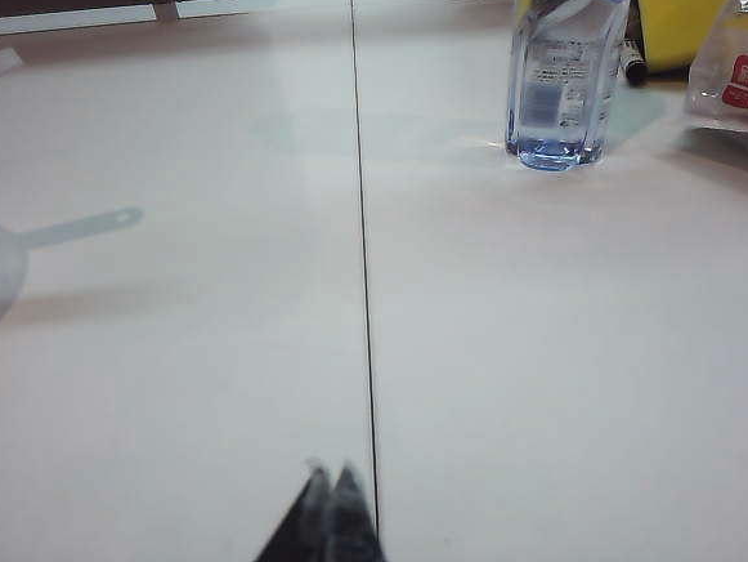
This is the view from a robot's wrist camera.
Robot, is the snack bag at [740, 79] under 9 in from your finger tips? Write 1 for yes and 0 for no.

0

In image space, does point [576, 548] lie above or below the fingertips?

below

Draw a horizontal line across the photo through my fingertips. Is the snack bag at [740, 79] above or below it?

above

